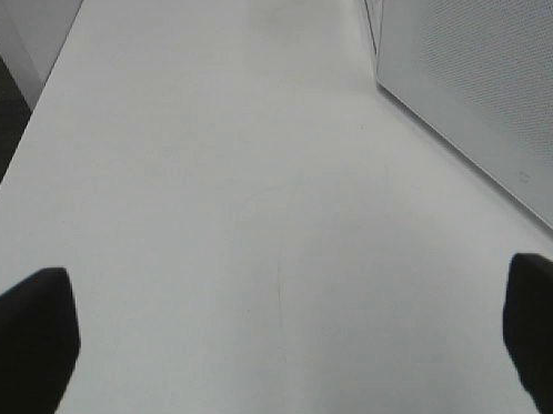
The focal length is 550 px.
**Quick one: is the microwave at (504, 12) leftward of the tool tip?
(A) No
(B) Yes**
A

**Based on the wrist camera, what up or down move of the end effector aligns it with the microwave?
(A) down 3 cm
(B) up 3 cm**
B

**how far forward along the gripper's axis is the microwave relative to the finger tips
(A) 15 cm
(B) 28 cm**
B

